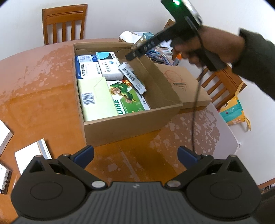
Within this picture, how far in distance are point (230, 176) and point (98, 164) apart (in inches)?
9.91

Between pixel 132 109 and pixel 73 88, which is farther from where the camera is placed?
pixel 73 88

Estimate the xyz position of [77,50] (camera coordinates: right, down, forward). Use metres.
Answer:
(-0.182, -0.204, 0.329)

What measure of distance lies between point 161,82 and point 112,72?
0.13 meters

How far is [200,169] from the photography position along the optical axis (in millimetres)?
71

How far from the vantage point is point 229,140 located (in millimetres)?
436

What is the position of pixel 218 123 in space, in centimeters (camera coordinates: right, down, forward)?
(35.0, 3.2, 46.8)

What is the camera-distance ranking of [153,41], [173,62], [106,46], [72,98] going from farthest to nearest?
[173,62], [106,46], [72,98], [153,41]

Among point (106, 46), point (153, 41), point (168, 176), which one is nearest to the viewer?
point (153, 41)

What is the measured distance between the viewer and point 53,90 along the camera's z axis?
0.32 meters

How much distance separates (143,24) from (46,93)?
128.1 centimetres

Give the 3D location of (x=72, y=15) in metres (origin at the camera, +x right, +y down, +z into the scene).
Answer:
(-0.517, -0.809, 0.694)

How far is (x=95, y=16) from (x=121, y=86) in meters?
1.02

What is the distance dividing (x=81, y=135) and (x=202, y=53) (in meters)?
0.32

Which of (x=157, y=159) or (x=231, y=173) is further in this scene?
(x=157, y=159)

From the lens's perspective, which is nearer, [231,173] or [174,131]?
[231,173]

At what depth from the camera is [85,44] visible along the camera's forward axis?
1.072 feet

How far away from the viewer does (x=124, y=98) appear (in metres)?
0.30

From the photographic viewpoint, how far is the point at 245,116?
77.5 centimetres

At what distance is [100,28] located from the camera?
38.73 inches

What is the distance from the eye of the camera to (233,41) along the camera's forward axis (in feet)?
0.52

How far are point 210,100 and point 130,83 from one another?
36.6 centimetres

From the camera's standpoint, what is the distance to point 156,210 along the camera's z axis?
0.04m
